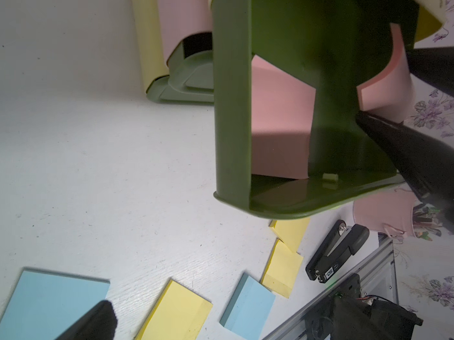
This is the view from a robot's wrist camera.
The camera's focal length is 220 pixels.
If a depth map placed the blue note at column 244, row 316 at the distance where the curled pink sticky note at column 184, row 13 really is, would the mapped distance for the blue note at column 244, row 316 be too high or too low? Answer in JSON. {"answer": "too low"}
Of the statements the blue note at column 244, row 316 is nearer or the curled pink sticky note at column 184, row 13 is nearer, regarding closeness to the lens, which one is an error? Answer in JSON. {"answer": "the blue note is nearer"}
